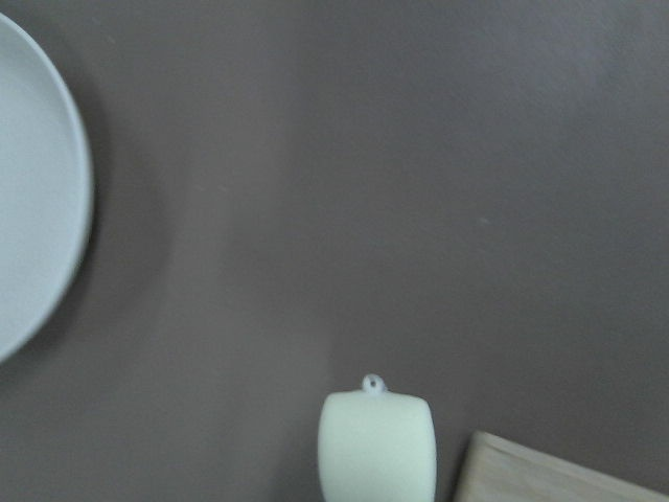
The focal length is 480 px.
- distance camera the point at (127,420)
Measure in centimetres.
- 27.2 cm.
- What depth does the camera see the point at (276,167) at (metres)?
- 0.262 m.
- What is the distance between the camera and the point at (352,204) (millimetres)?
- 255 mm.
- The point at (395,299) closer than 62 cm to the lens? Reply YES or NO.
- YES.
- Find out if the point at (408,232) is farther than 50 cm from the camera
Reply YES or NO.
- NO.
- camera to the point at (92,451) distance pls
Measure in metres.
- 0.274 m.
